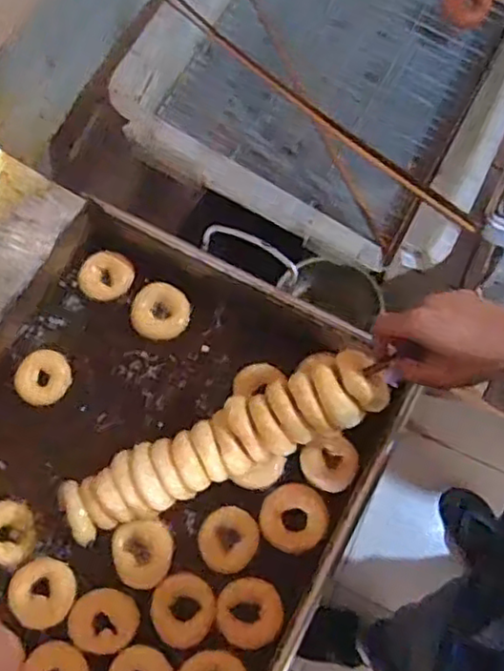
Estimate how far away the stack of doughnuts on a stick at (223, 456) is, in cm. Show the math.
Edges: (65, 517), (381, 374)
True span ~ 39.1 cm
Apparent span = sqrt((381 - 65)**2 + (517 - 374)**2) = 347 px
Focal length ~ 660 px
Distance from the camera = focal length * true span / apparent span = 660 * 39.1 / 347 = 74.4 cm
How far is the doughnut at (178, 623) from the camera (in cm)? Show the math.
Edges: (182, 573), (182, 649)
True span ~ 8.4 cm
Apparent span = 649 - 573 = 76 px
Distance from the camera = focal length * true span / apparent span = 660 * 8.4 / 76 = 72.9 cm
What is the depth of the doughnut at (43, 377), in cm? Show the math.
Edges: (13, 378), (72, 378)
True span ~ 7.4 cm
Apparent span = 72 - 13 = 59 px
Distance from the camera = focal length * true span / apparent span = 660 * 7.4 / 59 = 82.8 cm
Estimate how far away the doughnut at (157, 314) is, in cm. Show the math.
Edges: (130, 311), (191, 311)
True span ~ 8.0 cm
Apparent span = 191 - 130 = 61 px
Distance from the camera = focal length * true span / apparent span = 660 * 8.0 / 61 = 86.6 cm
